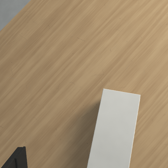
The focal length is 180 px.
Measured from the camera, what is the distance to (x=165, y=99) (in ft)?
0.852

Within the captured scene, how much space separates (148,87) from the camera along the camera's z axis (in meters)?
0.270

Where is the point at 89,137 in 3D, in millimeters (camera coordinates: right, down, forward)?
(9, 81, 278)

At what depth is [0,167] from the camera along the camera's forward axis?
30.7 cm

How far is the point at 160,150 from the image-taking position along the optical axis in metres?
0.247

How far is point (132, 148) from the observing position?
0.844 ft

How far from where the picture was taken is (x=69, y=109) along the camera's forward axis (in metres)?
0.298

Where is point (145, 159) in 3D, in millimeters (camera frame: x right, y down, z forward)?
(86, 105, 249)

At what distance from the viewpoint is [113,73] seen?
29.1 centimetres

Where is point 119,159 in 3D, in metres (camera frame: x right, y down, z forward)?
(0.042, 0.091, 0.217)

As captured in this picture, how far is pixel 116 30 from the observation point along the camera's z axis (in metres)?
0.307

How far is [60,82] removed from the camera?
1.028 feet

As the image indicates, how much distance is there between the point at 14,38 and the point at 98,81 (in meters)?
0.193
